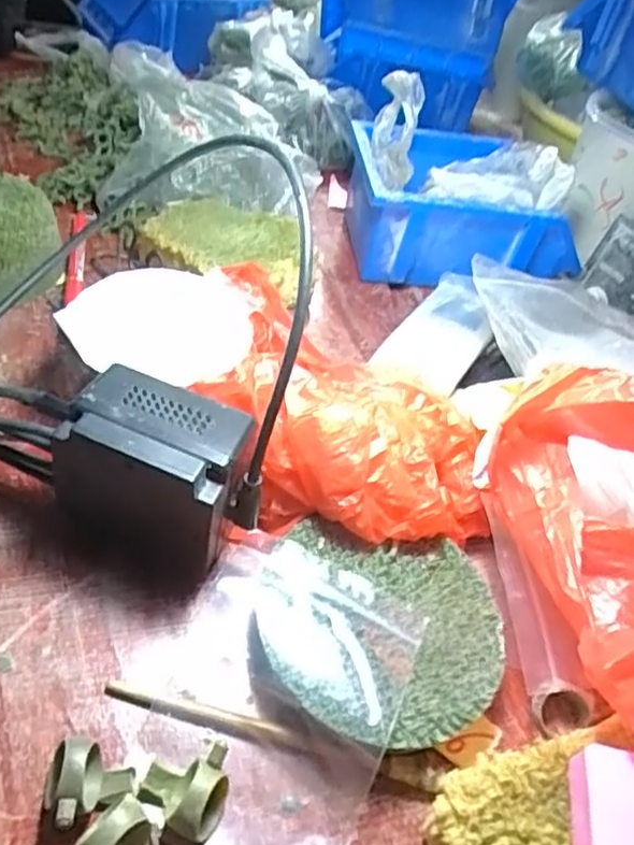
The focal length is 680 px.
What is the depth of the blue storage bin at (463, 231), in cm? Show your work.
Edges: (346, 216), (566, 216)
Real size ≈ 17.2 cm
Apparent size = 566 - 346 = 220 px
Depth = focal length * real size / apparent size = 680 * 17.2 / 220 = 53.2 cm
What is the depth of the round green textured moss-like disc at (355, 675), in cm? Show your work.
Edges: (258, 631), (503, 631)
Real size ≈ 10.6 cm
Apparent size = 503 - 258 = 245 px
Depth = focal length * real size / apparent size = 680 * 10.6 / 245 = 29.4 cm
